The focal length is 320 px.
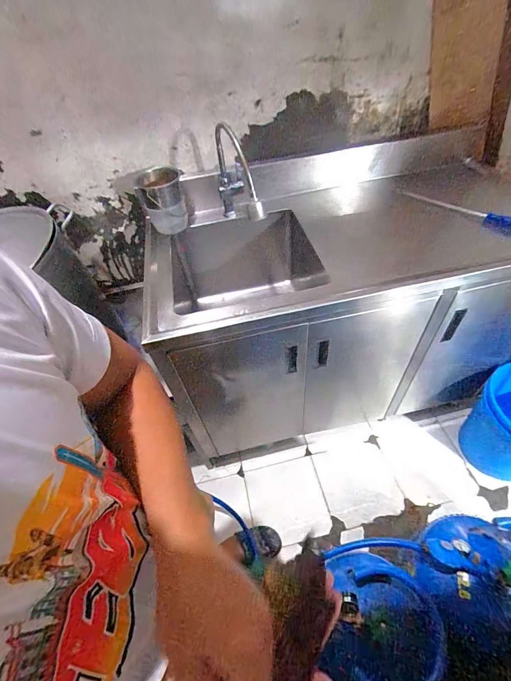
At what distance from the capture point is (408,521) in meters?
1.172

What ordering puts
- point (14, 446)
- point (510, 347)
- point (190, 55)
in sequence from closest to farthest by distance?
point (14, 446) < point (190, 55) < point (510, 347)

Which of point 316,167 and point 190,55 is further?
point 316,167

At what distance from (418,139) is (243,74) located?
0.586 m

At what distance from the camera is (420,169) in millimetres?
1074

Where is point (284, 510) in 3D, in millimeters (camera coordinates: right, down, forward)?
(113, 665, 1248)

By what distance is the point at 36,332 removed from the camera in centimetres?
23.6

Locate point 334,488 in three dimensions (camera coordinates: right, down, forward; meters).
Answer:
(0.317, 0.591, 1.281)

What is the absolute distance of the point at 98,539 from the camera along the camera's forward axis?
0.253 meters

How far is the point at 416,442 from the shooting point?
1357mm

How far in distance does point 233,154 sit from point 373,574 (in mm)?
1166

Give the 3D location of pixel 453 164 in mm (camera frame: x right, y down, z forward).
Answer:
(676, -601, 1092)

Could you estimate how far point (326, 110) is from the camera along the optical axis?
97.8cm

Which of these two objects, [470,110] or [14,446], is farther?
[470,110]

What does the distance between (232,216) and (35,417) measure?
952mm

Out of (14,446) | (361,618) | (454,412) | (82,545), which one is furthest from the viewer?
(454,412)

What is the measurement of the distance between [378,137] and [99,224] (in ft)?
3.208

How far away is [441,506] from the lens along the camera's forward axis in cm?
118.7

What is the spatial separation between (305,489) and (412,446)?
1.611 feet

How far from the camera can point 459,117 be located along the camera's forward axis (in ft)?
3.231

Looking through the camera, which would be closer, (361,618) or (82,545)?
(82,545)

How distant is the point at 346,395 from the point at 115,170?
1.074 m

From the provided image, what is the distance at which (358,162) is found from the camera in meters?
1.030
